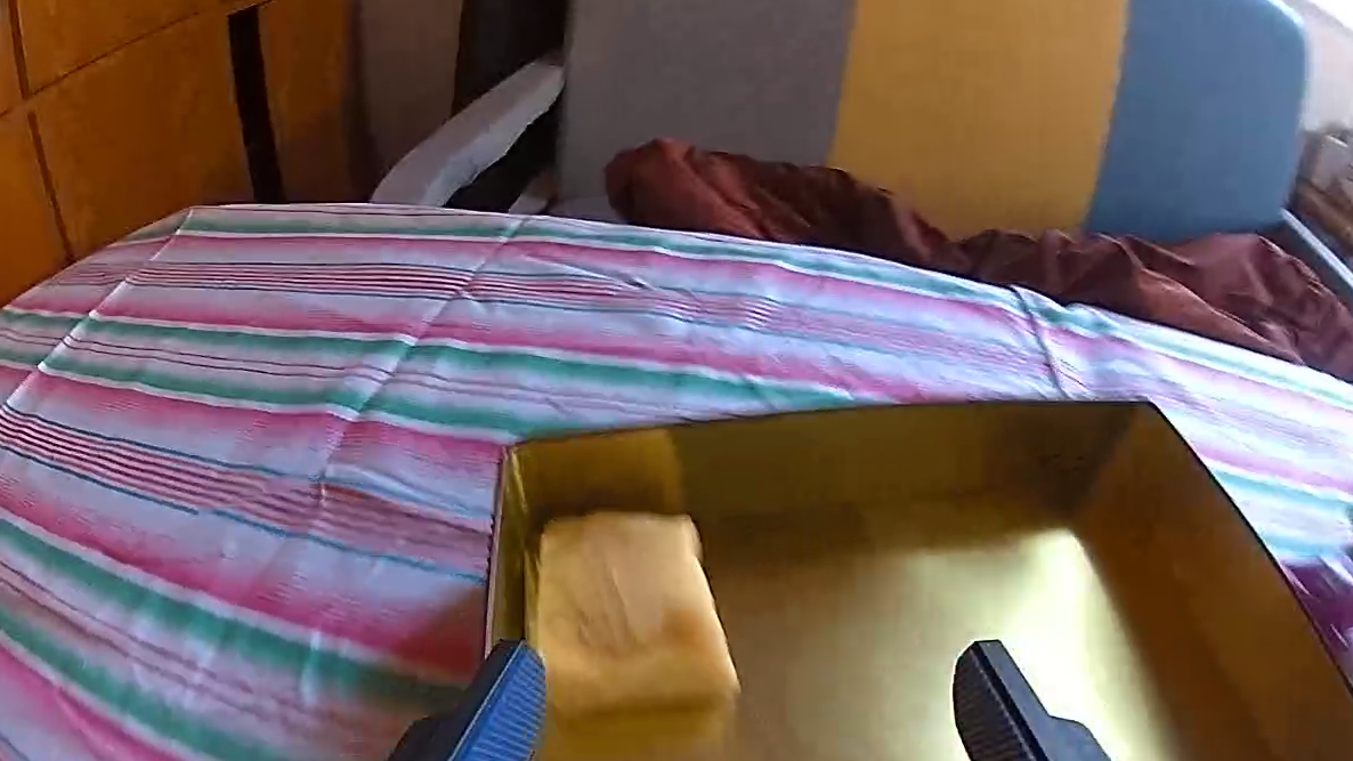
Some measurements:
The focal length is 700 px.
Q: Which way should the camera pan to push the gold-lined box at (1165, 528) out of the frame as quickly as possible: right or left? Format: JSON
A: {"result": "left"}
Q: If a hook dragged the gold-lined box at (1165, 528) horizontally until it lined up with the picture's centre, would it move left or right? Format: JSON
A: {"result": "left"}
